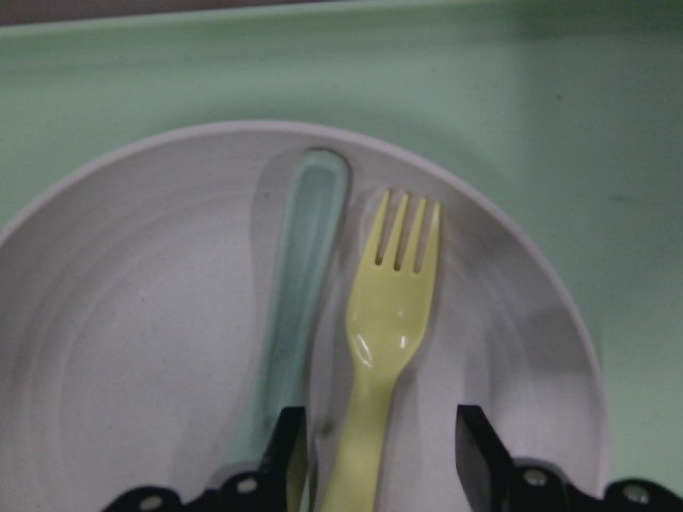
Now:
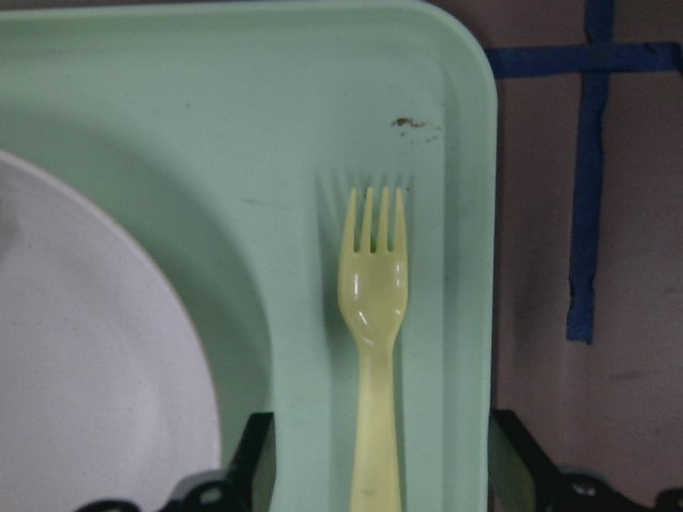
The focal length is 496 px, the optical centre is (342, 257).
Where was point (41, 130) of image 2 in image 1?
[397, 130]
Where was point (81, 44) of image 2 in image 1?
[449, 34]
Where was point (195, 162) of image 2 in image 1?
[561, 159]
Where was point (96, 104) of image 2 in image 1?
[460, 99]
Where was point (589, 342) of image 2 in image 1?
out of view
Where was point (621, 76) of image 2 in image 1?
out of view
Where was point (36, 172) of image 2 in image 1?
[438, 172]
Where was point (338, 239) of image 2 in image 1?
out of view
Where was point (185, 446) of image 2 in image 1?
hidden
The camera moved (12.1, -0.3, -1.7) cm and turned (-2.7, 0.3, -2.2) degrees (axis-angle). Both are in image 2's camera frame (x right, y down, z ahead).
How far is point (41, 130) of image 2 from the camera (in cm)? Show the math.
Same point in image 1: (397, 130)
Lens distortion: small
Corrected for the turn = (397, 130) rotated by (2.7, -0.3, 2.2) degrees = (400, 107)
Disparity in x = 400 - 41 = 359 px
Pixels from centre = 400 - 342 = 58 px
Depth = (focal length * move right - pixels from centre * move ahead) / disparity = (496 * 12.1 - 58 * (-1.7)) / 359 = (6001.6 - (-98.6)) / 359 = 6100.2 / 359 = 17.0 cm
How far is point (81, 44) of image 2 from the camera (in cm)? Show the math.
Same point in image 1: (449, 34)
Lens distortion: small
Corrected for the turn = (449, 34) rotated by (2.7, -0.3, 2.2) degrees = (458, 10)
Disparity in x = 458 - 81 = 377 px
Pixels from centre = 458 - 342 = 116 px
Depth = (focal length * move right - pixels from centre * move ahead) / disparity = (496 * 12.1 - 116 * (-1.7)) / 377 = (6001.6 - (-197.2)) / 377 = 6198.8 / 377 = 16.4 cm
